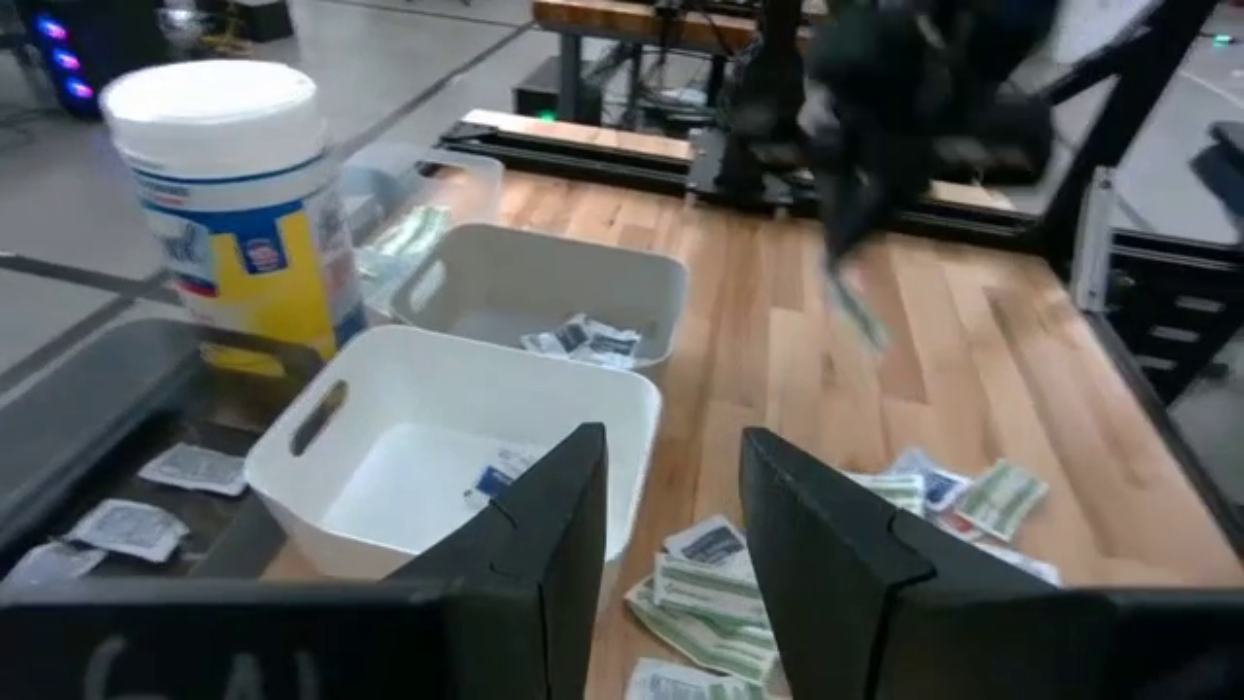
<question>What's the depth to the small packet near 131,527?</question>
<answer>Roughly 13.8in</answer>
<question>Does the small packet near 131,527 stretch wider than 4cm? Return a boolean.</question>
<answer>False</answer>
